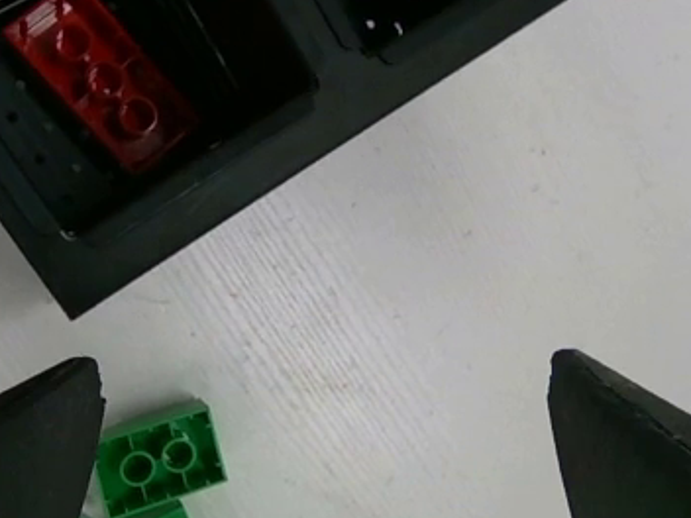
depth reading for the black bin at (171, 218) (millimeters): 192
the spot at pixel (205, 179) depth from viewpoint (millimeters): 195
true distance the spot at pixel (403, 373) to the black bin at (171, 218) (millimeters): 191
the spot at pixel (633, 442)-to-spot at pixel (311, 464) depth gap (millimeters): 238
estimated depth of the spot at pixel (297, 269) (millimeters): 341
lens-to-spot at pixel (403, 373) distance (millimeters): 359
